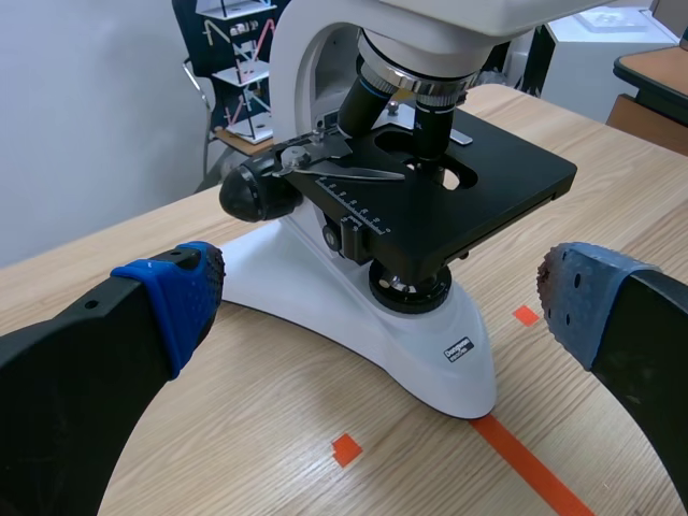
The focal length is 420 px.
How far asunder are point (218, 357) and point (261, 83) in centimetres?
98.2

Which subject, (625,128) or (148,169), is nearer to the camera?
(625,128)

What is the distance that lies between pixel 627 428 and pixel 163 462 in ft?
1.18

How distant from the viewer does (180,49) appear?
1312 millimetres

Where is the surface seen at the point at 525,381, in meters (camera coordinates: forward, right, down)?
(0.361, 0.152, 0.099)

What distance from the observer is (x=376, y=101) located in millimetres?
250

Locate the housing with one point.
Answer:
[409,285]

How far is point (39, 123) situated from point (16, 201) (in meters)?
0.23

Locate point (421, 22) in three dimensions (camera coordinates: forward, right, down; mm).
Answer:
(179, 32, -104)

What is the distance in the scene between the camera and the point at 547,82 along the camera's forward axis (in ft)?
5.68

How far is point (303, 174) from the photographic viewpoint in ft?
0.84

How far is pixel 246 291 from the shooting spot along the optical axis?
0.39 meters

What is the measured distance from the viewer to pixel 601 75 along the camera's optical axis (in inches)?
65.17

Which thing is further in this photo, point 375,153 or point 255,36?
point 255,36

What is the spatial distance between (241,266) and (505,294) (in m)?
0.26

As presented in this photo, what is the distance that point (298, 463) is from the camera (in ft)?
1.03

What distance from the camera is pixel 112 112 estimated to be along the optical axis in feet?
4.10

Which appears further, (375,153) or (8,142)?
(8,142)
